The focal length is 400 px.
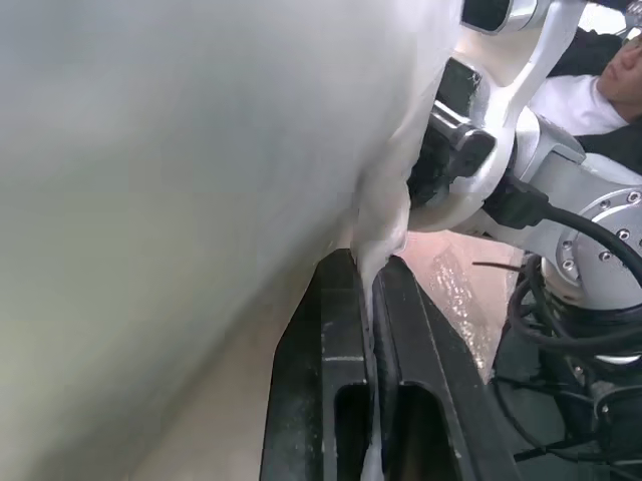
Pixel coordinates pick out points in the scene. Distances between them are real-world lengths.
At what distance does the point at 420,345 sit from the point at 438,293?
214mm

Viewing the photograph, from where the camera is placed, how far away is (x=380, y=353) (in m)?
0.063

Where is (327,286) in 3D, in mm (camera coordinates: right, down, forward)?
(1, 8, 71)

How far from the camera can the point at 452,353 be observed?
64mm

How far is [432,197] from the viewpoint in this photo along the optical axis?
0.419ft

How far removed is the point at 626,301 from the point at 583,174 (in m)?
0.070

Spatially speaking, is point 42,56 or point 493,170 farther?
point 493,170

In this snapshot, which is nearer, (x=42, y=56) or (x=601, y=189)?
(x=42, y=56)

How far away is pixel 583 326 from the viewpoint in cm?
20.3

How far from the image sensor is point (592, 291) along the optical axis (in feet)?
0.597

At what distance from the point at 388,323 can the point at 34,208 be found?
66 millimetres

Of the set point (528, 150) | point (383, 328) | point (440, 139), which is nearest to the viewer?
point (383, 328)

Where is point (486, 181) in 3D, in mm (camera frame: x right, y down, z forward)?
(50, -18, 121)

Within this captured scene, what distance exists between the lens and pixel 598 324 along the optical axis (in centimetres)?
19.9

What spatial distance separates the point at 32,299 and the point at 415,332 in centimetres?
7.0

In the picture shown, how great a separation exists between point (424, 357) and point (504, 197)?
0.109m

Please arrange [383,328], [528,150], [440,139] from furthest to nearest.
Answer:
[528,150]
[440,139]
[383,328]

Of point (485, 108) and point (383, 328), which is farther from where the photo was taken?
point (485, 108)

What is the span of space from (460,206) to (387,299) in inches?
2.74

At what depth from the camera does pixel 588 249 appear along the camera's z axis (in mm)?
171

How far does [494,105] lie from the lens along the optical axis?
0.377ft

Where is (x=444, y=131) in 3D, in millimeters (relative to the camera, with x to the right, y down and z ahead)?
(32, -28, 102)

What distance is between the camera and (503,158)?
120 millimetres
